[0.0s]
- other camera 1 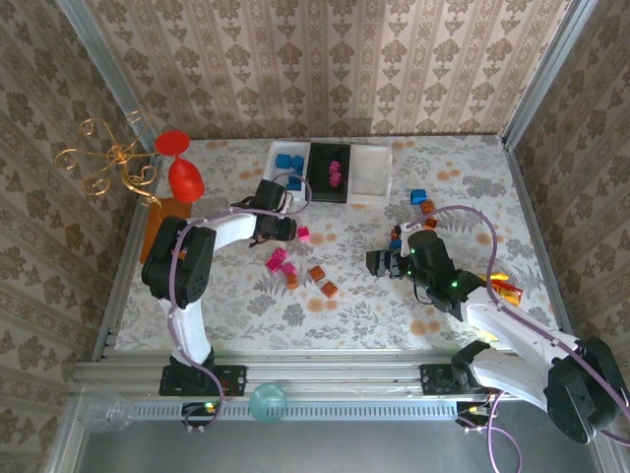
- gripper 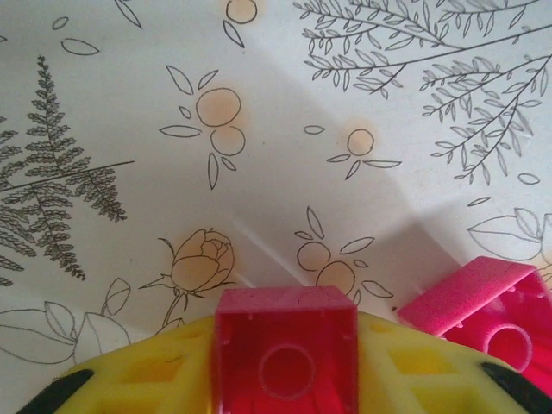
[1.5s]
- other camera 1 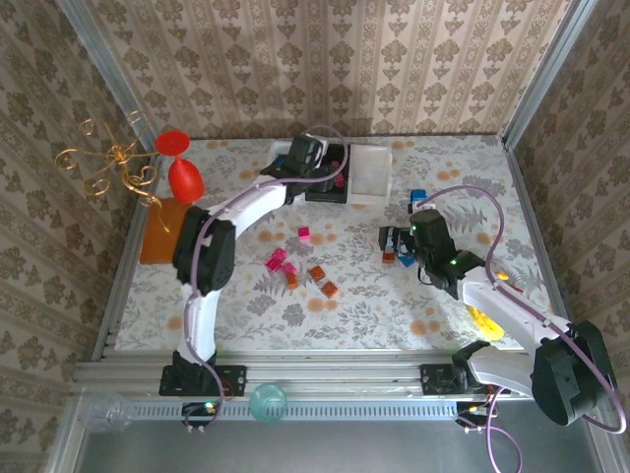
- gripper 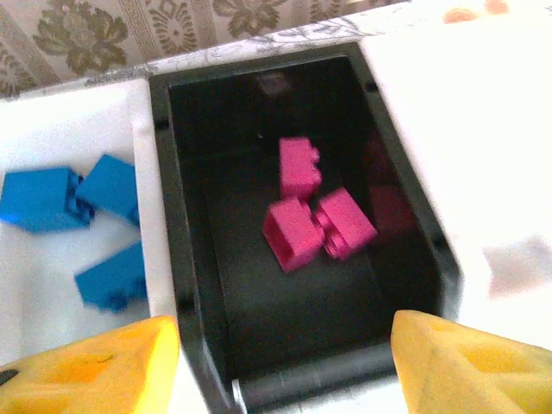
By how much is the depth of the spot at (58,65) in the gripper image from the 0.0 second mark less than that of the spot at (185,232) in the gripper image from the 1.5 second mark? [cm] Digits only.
5.6
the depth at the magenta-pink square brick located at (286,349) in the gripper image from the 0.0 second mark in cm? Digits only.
7.4
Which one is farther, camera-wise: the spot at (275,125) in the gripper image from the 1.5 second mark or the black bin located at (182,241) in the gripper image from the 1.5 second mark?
spot at (275,125) in the gripper image from the 1.5 second mark
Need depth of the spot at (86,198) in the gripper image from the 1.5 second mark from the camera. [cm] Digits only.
20.2
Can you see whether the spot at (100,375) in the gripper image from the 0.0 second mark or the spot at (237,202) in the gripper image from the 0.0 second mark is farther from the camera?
spot at (237,202) in the gripper image from the 0.0 second mark
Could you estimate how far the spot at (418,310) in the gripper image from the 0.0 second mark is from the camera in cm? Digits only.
9.5
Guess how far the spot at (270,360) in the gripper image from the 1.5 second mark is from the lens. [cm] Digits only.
19.7
